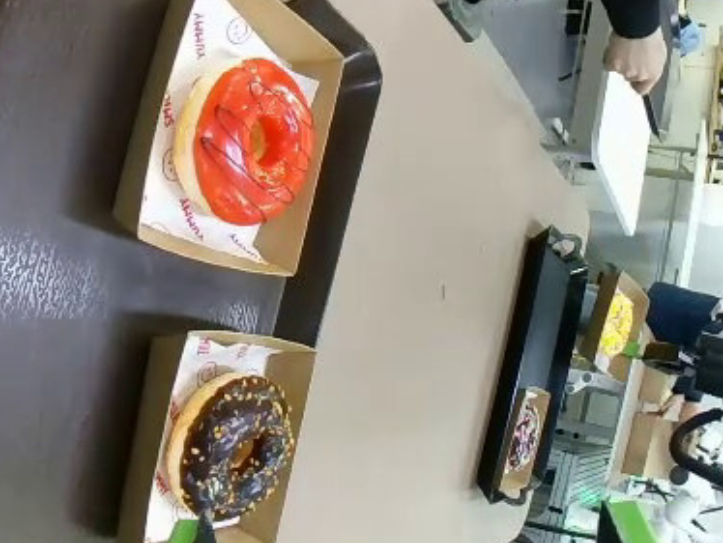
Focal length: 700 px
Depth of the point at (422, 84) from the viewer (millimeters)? approximately 630 mm
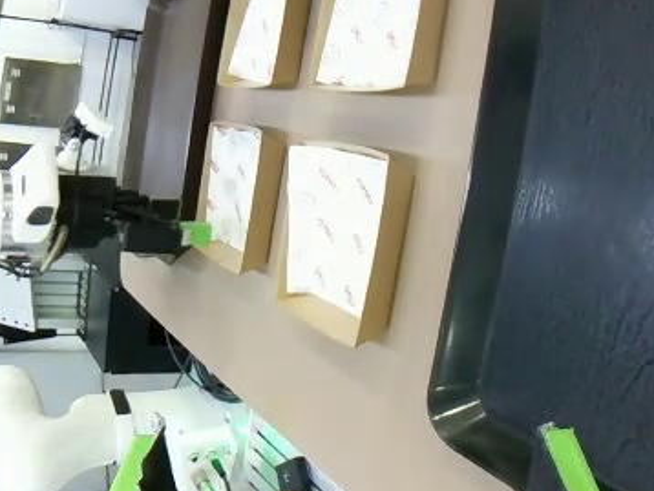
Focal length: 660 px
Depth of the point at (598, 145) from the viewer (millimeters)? approximately 338 mm
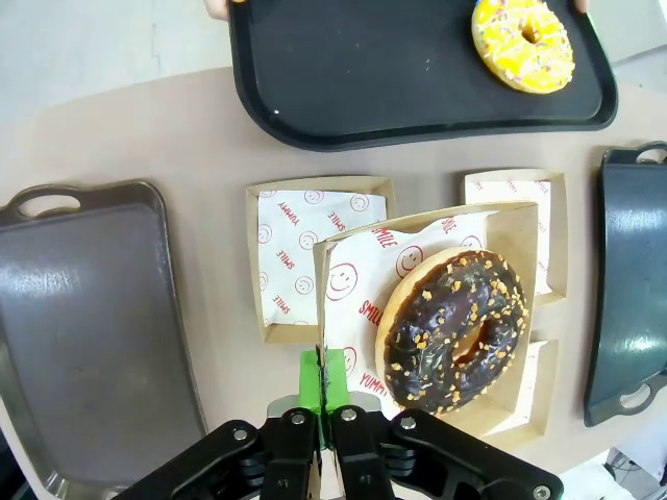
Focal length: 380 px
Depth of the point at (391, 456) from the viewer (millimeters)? approximately 97 mm
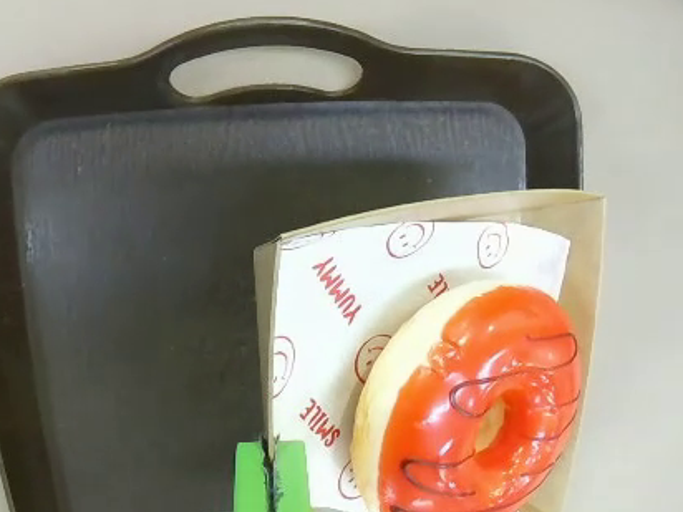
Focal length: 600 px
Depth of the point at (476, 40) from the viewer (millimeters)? approximately 287 mm
